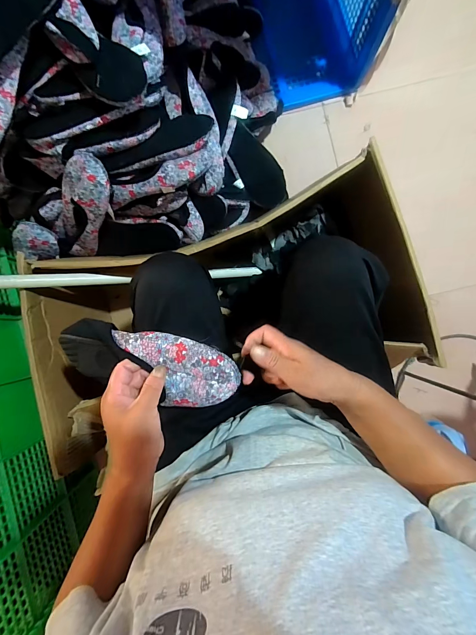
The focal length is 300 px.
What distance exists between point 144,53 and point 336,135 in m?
0.574

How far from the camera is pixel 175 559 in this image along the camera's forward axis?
0.885 ft

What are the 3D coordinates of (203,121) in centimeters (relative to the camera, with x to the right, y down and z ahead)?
(-6.2, -35.5, 54.6)

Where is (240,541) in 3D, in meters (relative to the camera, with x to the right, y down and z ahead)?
(0.002, 0.195, 0.263)

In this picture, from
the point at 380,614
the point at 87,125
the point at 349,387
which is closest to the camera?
the point at 380,614

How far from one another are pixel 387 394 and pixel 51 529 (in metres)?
0.750

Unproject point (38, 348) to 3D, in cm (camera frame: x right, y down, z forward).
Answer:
(-39.0, 6.1, 58.9)

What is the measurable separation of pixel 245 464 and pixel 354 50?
1032mm

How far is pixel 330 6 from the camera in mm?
853

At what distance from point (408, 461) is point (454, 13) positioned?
1.562m

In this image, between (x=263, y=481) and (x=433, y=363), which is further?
(x=433, y=363)

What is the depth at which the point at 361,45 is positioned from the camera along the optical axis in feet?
2.534

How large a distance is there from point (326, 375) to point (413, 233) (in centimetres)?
94.9

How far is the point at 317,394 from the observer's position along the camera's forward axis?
0.348m

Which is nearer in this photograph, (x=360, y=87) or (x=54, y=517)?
(x=54, y=517)

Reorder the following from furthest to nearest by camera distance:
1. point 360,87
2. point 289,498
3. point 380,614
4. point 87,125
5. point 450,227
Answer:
point 450,227, point 360,87, point 87,125, point 289,498, point 380,614

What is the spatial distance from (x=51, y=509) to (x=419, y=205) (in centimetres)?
136.7

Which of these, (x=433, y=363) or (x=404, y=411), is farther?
(x=433, y=363)

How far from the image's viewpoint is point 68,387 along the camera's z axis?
2.071ft

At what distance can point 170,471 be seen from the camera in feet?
1.359

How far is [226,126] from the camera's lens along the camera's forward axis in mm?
668

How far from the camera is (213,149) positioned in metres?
0.604

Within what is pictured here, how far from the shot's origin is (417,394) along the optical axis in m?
0.866
